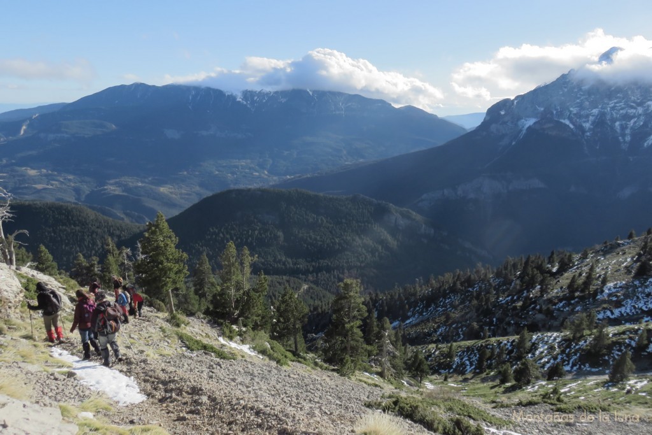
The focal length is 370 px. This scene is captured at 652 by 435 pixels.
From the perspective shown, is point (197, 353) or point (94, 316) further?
point (197, 353)

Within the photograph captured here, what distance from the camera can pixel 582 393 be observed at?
118ft

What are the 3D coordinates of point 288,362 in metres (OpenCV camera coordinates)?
(-2.91, 11.34, 29.00)

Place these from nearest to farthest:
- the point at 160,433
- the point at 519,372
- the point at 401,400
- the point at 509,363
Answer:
the point at 160,433 → the point at 401,400 → the point at 519,372 → the point at 509,363

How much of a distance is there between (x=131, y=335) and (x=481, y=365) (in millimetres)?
67036

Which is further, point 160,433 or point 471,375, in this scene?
point 471,375

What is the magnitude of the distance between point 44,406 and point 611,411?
112 feet

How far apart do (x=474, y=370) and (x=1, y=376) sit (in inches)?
2926

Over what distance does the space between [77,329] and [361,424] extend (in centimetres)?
1594

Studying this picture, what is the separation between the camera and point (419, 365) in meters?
62.8

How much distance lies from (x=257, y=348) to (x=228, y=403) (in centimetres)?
1764

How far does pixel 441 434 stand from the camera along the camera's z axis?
1496 cm

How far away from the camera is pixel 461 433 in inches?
614

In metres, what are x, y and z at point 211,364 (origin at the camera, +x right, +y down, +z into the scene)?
(-5.78, 7.39, 18.67)

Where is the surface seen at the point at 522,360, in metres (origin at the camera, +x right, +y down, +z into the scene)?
(31.77, 23.07, 60.06)

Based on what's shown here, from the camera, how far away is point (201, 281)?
6769cm

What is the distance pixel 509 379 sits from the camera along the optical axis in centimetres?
5388

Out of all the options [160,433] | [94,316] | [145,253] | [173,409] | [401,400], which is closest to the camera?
[160,433]

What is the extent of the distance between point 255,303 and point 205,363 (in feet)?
71.8

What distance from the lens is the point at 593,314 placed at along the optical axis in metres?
68.2

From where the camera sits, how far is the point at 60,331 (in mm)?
16578

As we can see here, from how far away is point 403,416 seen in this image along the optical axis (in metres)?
16.1

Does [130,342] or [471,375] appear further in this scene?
[471,375]
